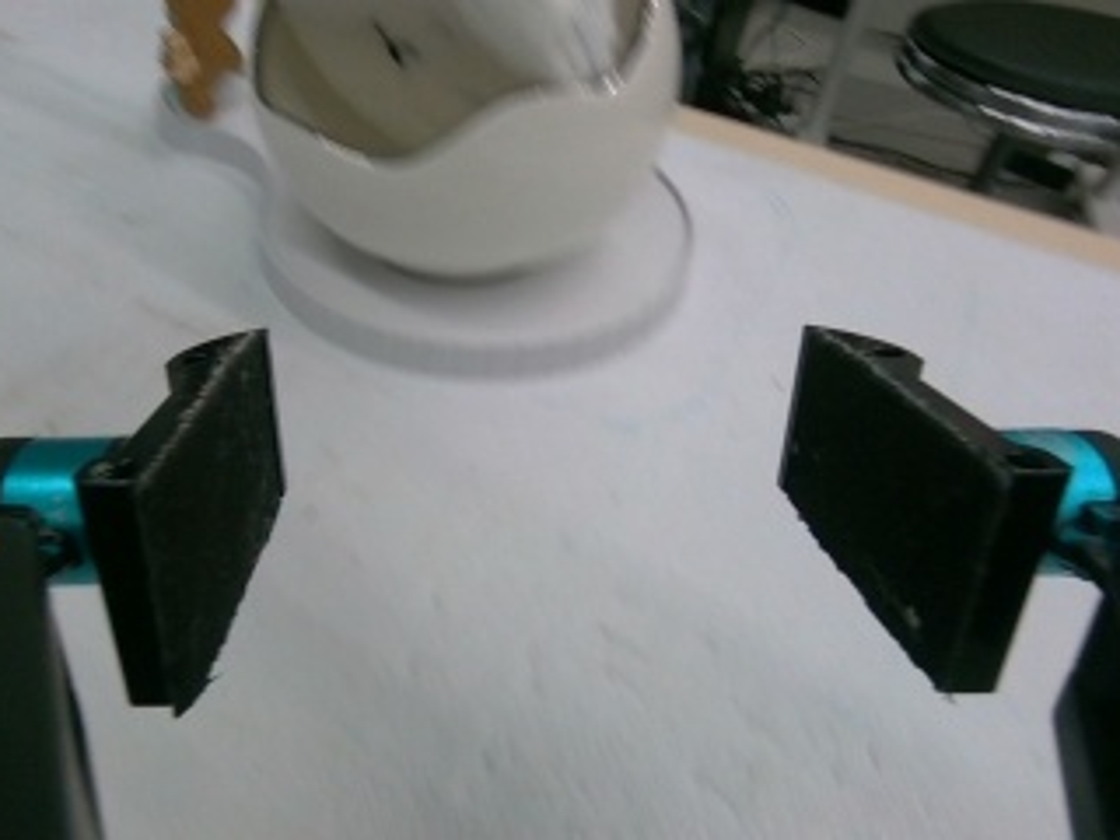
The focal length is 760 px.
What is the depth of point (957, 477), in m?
0.079
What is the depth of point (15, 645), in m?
0.058
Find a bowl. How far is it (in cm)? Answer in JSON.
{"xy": [470, 166], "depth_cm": 20.2}
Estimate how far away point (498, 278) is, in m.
0.262
